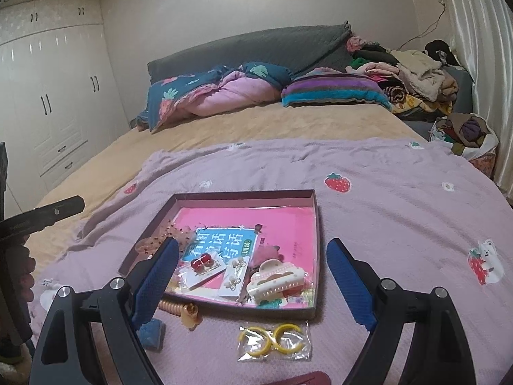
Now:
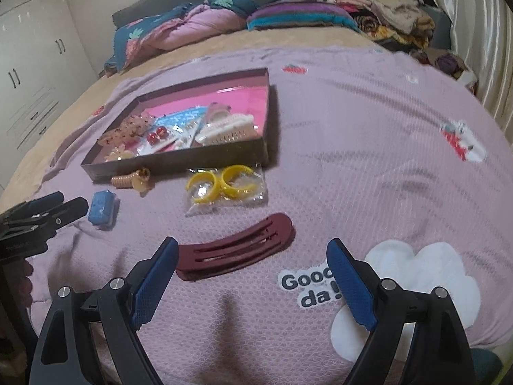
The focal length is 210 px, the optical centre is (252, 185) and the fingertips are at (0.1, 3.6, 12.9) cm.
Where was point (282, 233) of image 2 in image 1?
out of view
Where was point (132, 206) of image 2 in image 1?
[180, 337]
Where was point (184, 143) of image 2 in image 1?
[233, 285]
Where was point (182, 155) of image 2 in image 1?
[234, 308]
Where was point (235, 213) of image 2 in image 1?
[283, 364]
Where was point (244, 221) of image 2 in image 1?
[290, 372]
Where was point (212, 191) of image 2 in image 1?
[264, 349]
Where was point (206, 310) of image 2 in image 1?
out of view
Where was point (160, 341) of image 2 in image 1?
out of view
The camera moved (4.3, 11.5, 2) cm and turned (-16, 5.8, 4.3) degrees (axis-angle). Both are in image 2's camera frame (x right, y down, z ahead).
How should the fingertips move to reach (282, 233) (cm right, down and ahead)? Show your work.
Match in image 1: out of view, so can't triangulate
Depth by eye ≈ 16.4 cm
Right of the camera ≈ 2.4 cm
Down from the camera ≈ 3.9 cm
From the fingertips = (right, down, depth) − fingertips = (2.4, 3.9, 16.4) − (0.1, 3.6, 12.9) = (2.3, 0.3, 3.5) cm
Between the fingers? no
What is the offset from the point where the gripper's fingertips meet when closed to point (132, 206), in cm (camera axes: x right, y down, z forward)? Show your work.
Match in image 1: (180, 337)
Lens distortion: too large to triangulate
Depth by eye ≈ 22.3 cm
Right of the camera ≈ -14.5 cm
Down from the camera ≈ 2.6 cm
From the fingertips = (right, down, depth) − fingertips = (-14.5, 2.6, 22.3) − (0.1, 3.6, 12.9) = (-14.6, -1.0, 9.4) cm
Between the fingers? no
